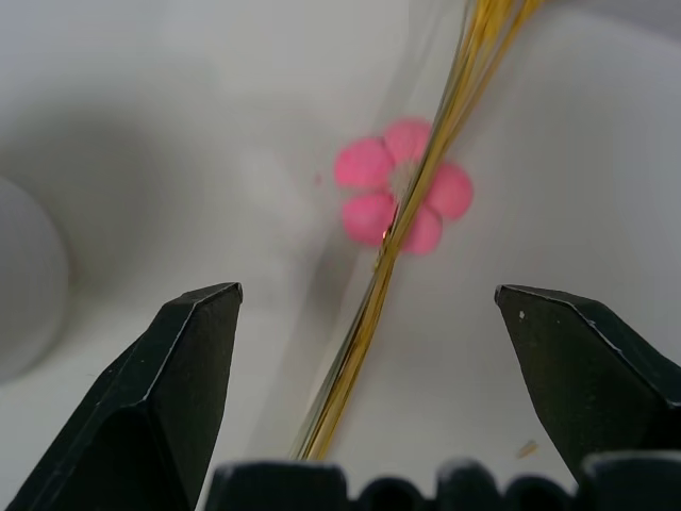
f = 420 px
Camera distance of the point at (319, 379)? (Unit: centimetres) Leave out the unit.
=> 14.1
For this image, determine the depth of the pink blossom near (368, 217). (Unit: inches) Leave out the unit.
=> 5.7
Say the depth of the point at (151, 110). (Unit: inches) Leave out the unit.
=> 5.7
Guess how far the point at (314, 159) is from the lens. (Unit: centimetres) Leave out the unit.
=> 14.7
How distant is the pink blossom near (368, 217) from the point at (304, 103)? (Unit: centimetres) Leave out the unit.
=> 4.7
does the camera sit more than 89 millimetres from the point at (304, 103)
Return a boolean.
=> True
